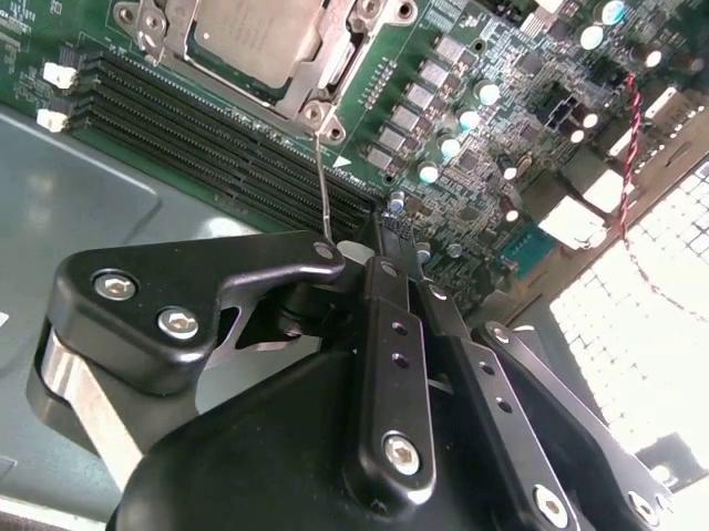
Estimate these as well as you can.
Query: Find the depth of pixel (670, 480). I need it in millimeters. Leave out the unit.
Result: 121
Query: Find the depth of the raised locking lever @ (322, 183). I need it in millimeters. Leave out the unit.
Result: 203
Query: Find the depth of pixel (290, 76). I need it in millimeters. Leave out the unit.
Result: 175
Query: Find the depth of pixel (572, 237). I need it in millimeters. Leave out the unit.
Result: 185
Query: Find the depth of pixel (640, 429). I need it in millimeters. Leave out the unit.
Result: 135
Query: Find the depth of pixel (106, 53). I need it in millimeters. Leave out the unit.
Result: 176
